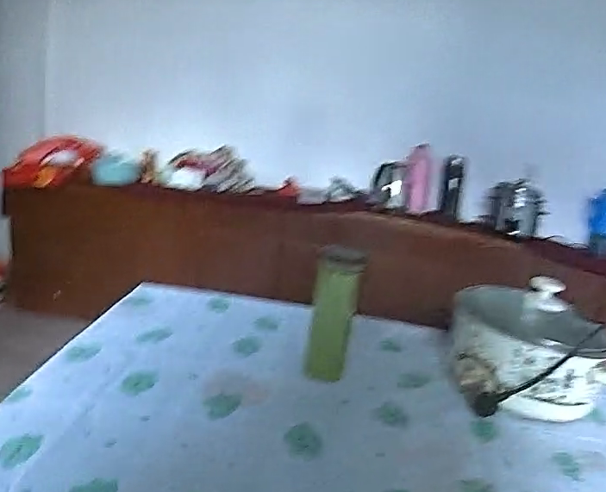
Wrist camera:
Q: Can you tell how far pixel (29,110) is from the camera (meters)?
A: About 3.00 m.
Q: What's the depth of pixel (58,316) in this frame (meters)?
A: Approximately 2.81 m.
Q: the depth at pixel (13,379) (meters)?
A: About 2.09 m from the camera.
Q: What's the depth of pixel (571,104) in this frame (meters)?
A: The camera is 2.58 m from pixel (571,104).
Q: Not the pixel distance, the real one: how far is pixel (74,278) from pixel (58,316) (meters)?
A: ~0.27 m
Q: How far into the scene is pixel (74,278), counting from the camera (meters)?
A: 2.76 m from the camera.
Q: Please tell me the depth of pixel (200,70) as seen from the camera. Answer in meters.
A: The depth is 2.85 m.
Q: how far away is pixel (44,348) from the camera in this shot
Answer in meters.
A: That's 2.43 m.
